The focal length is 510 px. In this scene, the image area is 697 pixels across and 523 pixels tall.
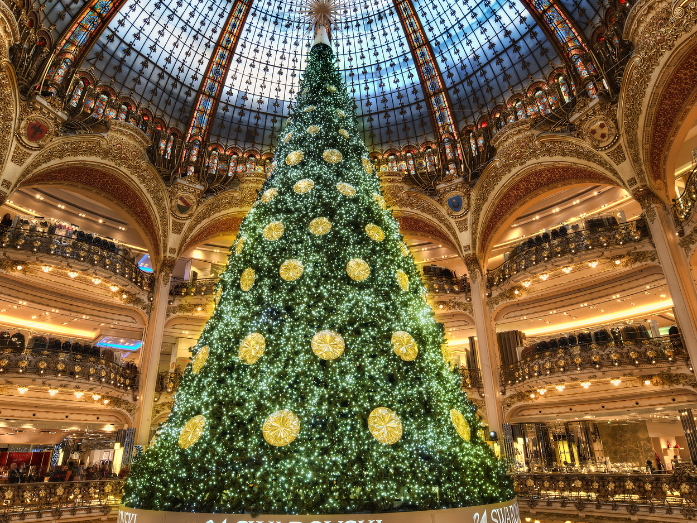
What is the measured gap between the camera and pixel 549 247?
69.9 ft

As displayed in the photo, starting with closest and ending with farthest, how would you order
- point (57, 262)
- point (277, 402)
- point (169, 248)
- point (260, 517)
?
point (260, 517), point (277, 402), point (57, 262), point (169, 248)

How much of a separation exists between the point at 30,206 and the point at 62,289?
15.9 feet

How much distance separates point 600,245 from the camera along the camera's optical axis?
66.1 feet

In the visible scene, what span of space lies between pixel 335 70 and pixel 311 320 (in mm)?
4744

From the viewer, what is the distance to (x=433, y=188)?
25.0m

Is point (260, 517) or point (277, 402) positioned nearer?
point (260, 517)

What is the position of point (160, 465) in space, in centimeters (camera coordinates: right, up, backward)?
(-194, -210, -518)

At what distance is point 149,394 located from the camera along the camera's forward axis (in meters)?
21.2

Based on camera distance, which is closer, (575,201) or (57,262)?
(57,262)

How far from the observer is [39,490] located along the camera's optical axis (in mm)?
15849

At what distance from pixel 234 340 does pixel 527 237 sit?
22.8 m

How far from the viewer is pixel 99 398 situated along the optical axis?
20283mm

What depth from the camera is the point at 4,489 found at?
14861 mm

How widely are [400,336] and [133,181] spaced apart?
19866 millimetres

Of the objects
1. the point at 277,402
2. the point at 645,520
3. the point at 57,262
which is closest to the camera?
the point at 277,402

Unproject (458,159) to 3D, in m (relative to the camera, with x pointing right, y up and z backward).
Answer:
(5.22, 4.93, -24.43)

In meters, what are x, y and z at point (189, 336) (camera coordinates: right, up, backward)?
(-8.21, -3.84, -25.66)

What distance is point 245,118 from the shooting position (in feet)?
81.3

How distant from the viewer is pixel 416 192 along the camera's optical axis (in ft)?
82.3

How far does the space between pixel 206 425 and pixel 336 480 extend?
1.42 m

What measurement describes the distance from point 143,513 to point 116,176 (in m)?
19.9

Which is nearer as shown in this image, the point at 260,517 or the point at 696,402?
the point at 260,517
